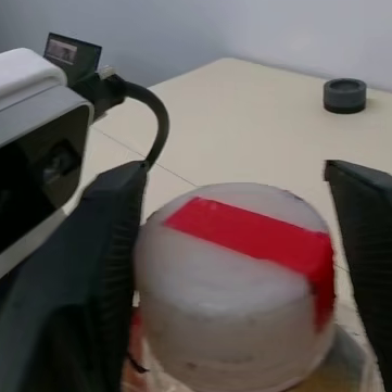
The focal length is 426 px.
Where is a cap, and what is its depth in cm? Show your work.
Location: (232, 285)
Edges: (137, 288), (335, 288)
Size in pixels = 335 - 137 = 198 px
Physical size ≈ 3.7 cm
Depth = focal length · physical size / size in pixels = 426 · 3.7 / 198 = 8.0 cm
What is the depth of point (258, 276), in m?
0.075
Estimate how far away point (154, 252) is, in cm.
8.3
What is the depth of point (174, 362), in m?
0.080
